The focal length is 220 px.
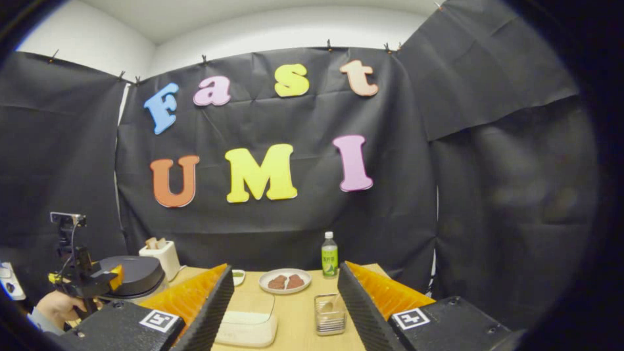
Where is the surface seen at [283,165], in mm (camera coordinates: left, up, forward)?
(135, 53, 1009)

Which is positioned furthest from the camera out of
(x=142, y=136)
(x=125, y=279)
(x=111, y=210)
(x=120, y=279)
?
(x=142, y=136)

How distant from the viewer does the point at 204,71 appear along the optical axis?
101.2 centimetres

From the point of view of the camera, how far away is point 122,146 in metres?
0.860

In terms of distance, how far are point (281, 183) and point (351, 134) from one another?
0.440 metres

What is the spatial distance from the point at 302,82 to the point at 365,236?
3.181ft

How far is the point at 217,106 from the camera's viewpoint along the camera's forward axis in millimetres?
1004

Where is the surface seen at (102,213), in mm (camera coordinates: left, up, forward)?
(1124, -226, 686)

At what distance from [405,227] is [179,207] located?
1172 mm

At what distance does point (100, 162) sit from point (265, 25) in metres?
1.948

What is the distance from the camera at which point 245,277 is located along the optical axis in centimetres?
75.0

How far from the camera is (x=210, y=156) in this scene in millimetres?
980

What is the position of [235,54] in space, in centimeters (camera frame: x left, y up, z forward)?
(44.4, 88.2, 105.4)

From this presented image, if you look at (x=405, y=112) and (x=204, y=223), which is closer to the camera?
(x=204, y=223)

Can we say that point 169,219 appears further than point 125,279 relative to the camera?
Yes

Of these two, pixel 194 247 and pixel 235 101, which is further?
pixel 235 101

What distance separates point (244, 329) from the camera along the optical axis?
34.9cm

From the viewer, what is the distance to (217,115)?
3.282 feet

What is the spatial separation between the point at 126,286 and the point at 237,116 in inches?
38.97

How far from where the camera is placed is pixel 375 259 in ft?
3.170

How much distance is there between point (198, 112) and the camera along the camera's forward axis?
3.251 ft

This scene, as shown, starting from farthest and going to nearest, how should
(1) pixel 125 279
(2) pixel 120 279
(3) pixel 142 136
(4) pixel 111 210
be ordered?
1. (3) pixel 142 136
2. (4) pixel 111 210
3. (1) pixel 125 279
4. (2) pixel 120 279

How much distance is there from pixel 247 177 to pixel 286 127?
1.140ft
